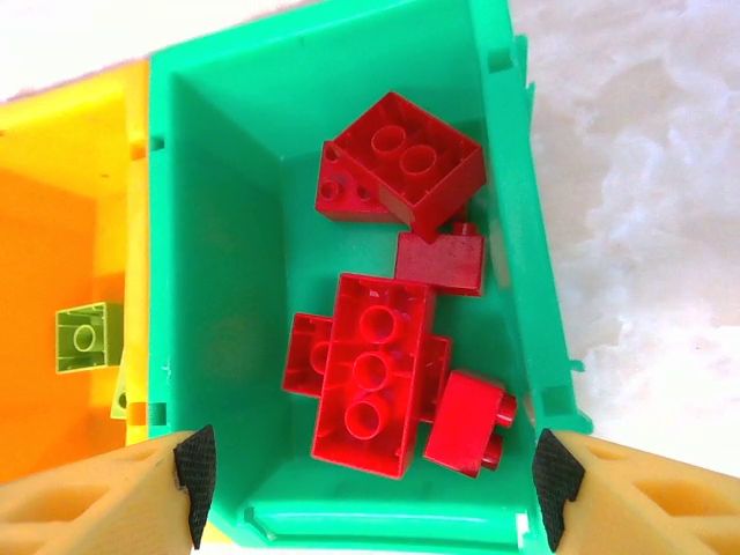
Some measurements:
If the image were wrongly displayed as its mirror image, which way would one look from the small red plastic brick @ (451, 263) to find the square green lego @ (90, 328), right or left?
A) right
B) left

A) right

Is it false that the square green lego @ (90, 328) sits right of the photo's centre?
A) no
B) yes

B) yes

